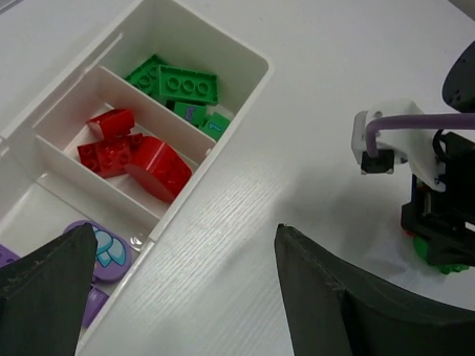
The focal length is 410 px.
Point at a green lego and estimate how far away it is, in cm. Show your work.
Pixel: (194, 87)
Edges: (159, 82), (217, 88)
Size in pixels = sqrt((217 - 159)^2 + (88 - 82)^2) = 58 px
Real size ≈ 6.1 cm
Distance = focal length * real size / size in pixels = 410 * 6.1 / 58 = 43.1 cm
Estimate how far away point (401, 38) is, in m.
0.539
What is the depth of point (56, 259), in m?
0.113
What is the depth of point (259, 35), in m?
0.500
